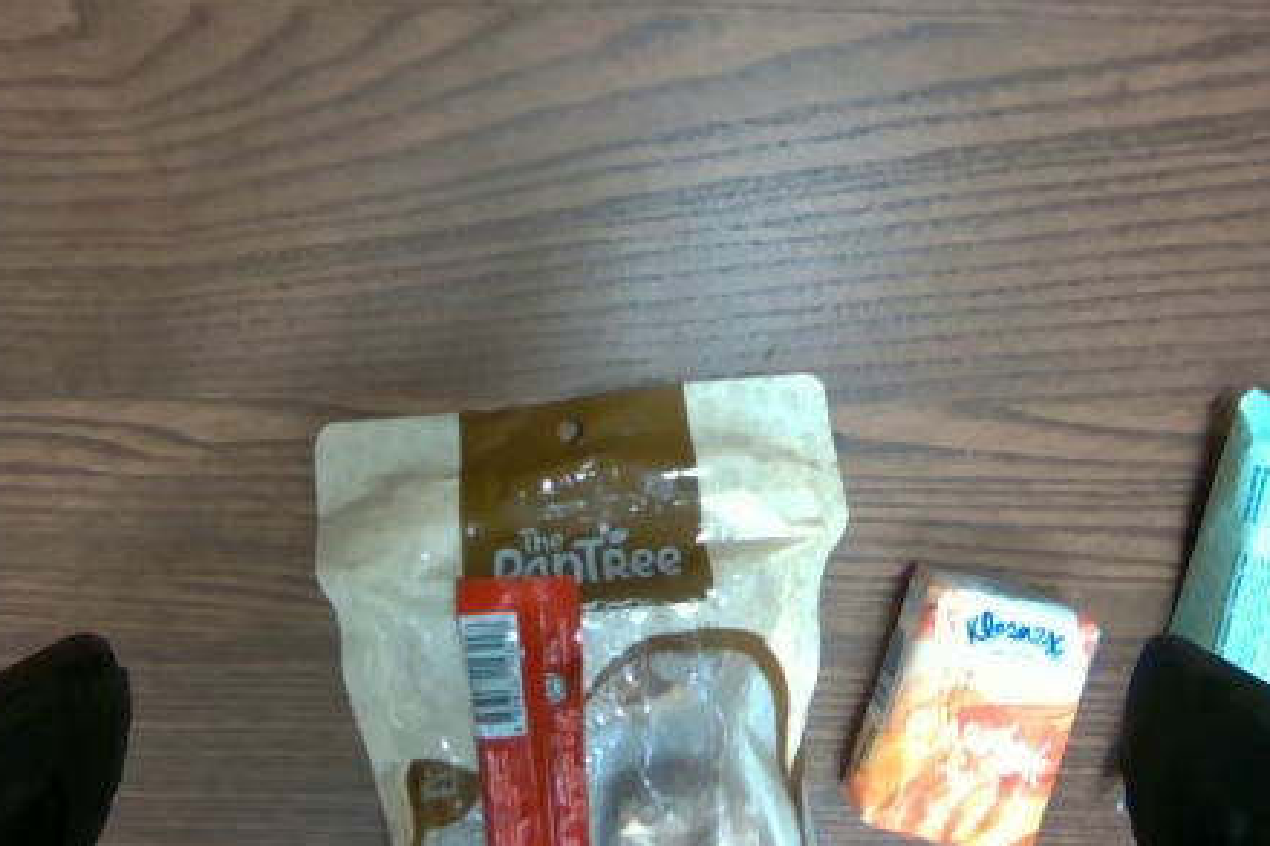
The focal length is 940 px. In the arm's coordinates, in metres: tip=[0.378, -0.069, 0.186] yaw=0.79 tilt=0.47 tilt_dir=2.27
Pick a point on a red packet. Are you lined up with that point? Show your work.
Red packet: pixel (520, 613)
Where the gripper would land: (577, 483)
Error right in the image ≈ -0.016 m
Error up in the image ≈ -0.034 m
Image right, in the arm's axes = (cos(yaw), sin(yaw)) = (cos(0.79), sin(0.79)) = (0.704, 0.710)
Image up, in the arm's axes = (-sin(yaw), cos(yaw)) = (-0.710, 0.704)
Move = error right × image right + error up × image up = -0.016 × (0.704, 0.710) + (-0.034) × (-0.710, 0.704) = (0.013, -0.035) m
Target = tip + move = (0.378, -0.069) + (0.013, -0.035) = (0.391, -0.104) m
Distance to move = √(0.013² + (-0.035)²) = 0.037 m
Lined up (within 0.02 m)? 0.037 ≥ 0.02, so no
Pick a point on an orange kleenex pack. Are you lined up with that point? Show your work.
Orange kleenex pack: pixel (956, 760)
Where the gripper would land: (577, 483)
Error right in the image ≈ 0.108 m
Error up in the image ≈ -0.078 m
Image right, in the arm's axes = (cos(yaw), sin(yaw)) = (cos(0.79), sin(0.79)) = (0.704, 0.710)
Image up, in the arm's axes = (-sin(yaw), cos(yaw)) = (-0.710, 0.704)
Move = error right × image right + error up × image up = 0.108 × (0.704, 0.710) + (-0.078) × (-0.710, 0.704) = (0.131, 0.022) m
Target = tip + move = (0.378, -0.069) + (0.131, 0.022) = (0.509, -0.047) m
Distance to move = √(0.131² + 0.022²) = 0.133 m
Lined up (within 0.02 m)? 0.133 ≥ 0.02, so no
